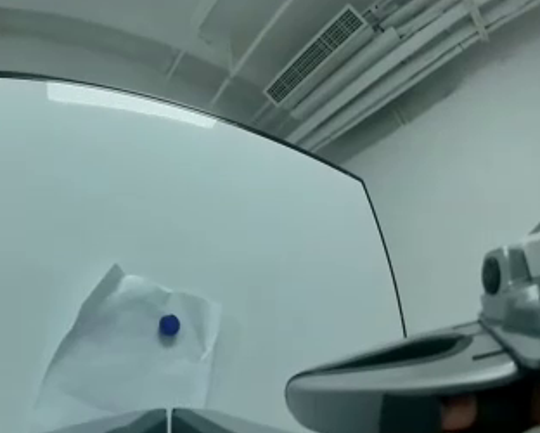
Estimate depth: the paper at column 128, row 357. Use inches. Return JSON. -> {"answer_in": 9.7}
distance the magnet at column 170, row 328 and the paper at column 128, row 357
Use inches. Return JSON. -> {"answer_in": 2.7}
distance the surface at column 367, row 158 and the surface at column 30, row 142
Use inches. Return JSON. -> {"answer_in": 96.1}
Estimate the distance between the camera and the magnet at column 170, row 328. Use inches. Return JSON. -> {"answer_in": 11.8}
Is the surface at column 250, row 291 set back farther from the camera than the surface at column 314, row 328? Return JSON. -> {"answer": false}
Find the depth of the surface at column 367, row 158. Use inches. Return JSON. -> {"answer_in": 94.4}
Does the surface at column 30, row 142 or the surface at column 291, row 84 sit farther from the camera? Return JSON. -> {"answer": "surface at column 291, row 84"}
